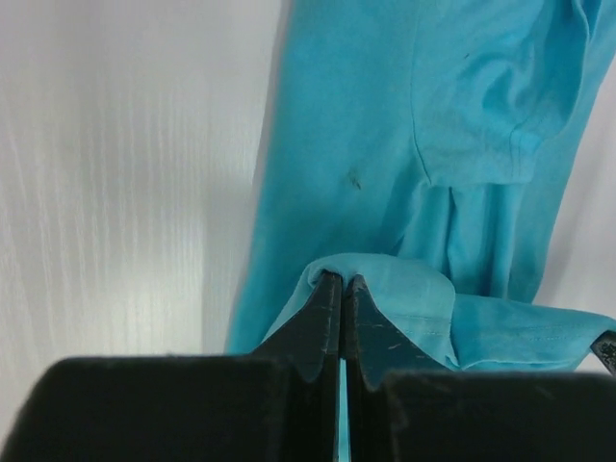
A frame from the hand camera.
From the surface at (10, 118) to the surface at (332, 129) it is 0.123m.
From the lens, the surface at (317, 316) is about 0.102m away.
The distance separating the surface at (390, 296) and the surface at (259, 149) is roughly 0.087m.
